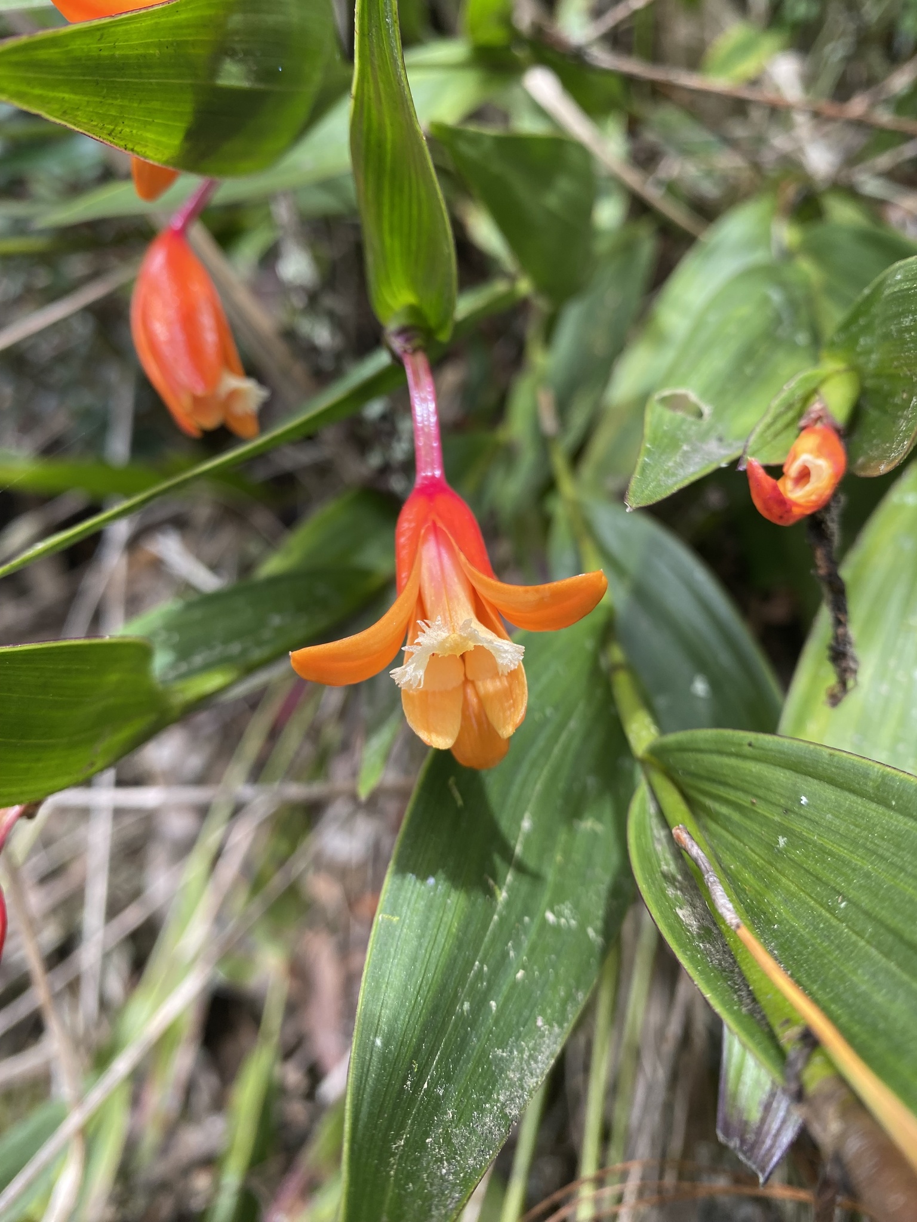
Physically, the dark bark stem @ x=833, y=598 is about 2.6 centimeters in length.
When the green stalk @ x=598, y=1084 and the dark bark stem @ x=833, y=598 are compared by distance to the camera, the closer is the dark bark stem.
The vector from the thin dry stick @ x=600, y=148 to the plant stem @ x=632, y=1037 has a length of 18.4 centimeters.
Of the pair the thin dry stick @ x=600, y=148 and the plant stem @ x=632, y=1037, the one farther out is the thin dry stick.
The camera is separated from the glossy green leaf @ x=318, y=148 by 17.7 centimeters.
